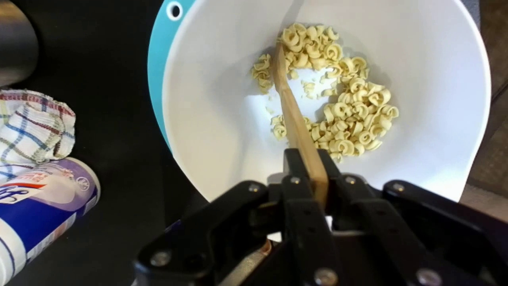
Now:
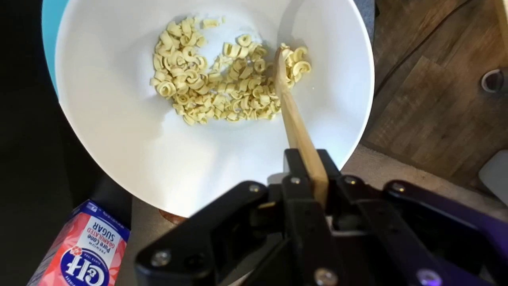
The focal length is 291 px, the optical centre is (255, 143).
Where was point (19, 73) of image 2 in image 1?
[133, 104]
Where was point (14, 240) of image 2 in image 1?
[116, 255]
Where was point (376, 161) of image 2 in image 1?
[483, 200]
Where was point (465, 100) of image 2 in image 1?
out of view
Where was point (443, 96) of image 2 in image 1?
out of view
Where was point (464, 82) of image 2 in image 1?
out of view
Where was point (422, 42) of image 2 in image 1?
out of view
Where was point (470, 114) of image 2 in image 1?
out of view
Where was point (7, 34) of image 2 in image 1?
[126, 72]
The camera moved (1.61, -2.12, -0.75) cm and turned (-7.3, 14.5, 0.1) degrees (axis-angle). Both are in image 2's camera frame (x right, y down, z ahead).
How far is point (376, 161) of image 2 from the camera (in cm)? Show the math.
In image 1: (483, 200)
Lens distortion: small
Without the rotation = (483, 200) rotated by (7.3, -14.5, -0.1) degrees = (380, 157)
Shift in x = 380 - 376 = 4 px, too small to triangulate
Depth by eye ~ 147.9 cm
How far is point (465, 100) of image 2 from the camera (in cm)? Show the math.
In image 1: out of view, so can't triangulate
Depth by eye ~ 136.0 cm
